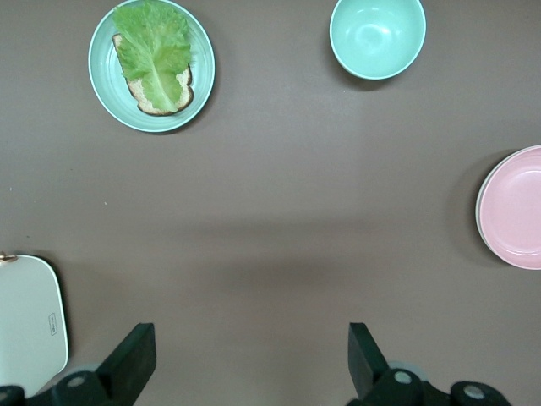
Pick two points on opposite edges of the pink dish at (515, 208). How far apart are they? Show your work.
Actual size: about 17.2 cm
Edge pixels: (508, 156), (508, 262)
Size in pixels = 262 - 156 = 106 px
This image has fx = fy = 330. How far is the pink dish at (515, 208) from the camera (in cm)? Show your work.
Distance from the camera = focal length * actual size / size in pixels = 330 * 17.2 / 106 = 53.5 cm
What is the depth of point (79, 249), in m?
0.58
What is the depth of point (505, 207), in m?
0.53
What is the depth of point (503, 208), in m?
0.53
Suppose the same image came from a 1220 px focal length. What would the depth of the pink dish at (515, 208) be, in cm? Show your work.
Distance from the camera = focal length * actual size / size in pixels = 1220 * 17.2 / 106 = 198.0 cm
